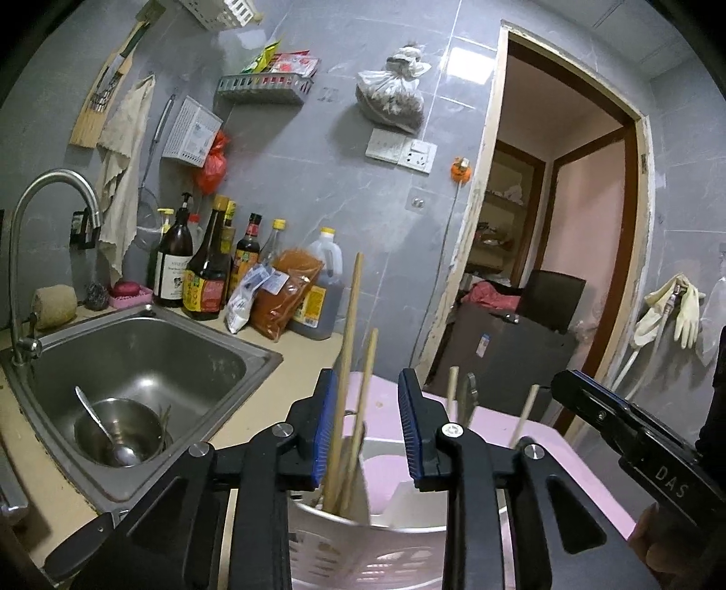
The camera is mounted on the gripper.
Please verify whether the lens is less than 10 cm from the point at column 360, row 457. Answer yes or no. no
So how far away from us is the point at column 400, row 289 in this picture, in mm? 706 mm
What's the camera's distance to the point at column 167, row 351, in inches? 18.6 in
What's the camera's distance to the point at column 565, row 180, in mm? 1422 mm
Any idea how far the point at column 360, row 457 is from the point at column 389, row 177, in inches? 25.8 in
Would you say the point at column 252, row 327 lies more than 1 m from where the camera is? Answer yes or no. no
